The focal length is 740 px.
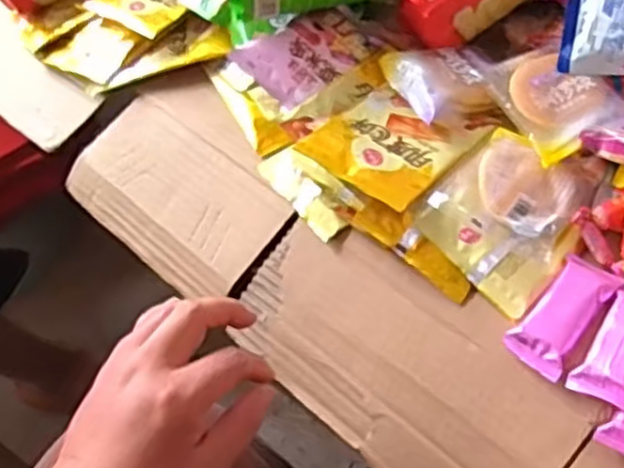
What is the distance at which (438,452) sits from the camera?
51.3cm

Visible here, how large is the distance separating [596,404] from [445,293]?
13.1cm

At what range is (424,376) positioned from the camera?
0.532 metres

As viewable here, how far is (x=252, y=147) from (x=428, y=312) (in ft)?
0.736

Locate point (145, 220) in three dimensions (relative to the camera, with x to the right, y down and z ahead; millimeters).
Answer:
(-139, -13, 677)

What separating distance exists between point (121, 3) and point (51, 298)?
0.610 m

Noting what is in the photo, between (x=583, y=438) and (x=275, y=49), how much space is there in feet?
1.310

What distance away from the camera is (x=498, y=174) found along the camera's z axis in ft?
1.828

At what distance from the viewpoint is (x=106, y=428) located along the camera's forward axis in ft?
1.452

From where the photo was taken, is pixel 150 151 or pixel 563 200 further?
pixel 150 151

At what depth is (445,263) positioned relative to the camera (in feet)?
1.799

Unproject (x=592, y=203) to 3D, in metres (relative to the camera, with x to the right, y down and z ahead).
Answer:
(0.219, -0.024, 0.551)

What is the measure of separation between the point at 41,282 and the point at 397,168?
814 millimetres

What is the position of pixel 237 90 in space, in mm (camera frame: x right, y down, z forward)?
(-64, -133, 699)

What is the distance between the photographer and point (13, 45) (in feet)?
2.679

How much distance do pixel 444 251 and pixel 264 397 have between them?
0.174 metres

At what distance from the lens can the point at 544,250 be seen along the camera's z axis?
1.725ft

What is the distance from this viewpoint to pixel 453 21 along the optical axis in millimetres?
626

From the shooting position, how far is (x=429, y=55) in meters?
0.631
